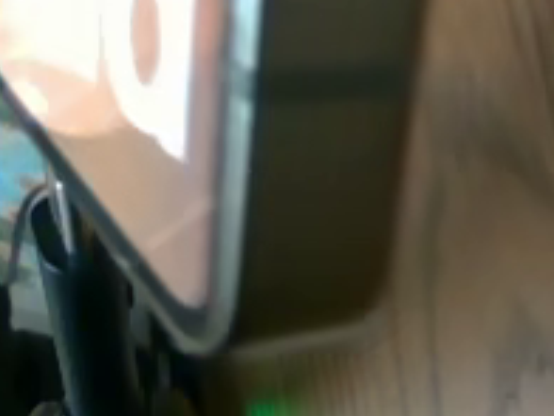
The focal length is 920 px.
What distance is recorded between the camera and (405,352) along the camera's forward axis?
361 millimetres

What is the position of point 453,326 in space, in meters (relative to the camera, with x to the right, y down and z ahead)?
(0.060, 0.041, 0.347)

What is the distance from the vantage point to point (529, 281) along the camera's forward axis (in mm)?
328

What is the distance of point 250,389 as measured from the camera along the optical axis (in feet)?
1.383

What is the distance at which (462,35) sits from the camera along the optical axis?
373mm

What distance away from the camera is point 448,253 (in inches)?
14.02

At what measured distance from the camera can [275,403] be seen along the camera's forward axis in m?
0.407

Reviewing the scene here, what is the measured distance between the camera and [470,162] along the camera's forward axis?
1.172 feet

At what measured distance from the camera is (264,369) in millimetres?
419

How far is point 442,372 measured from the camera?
1.135 ft
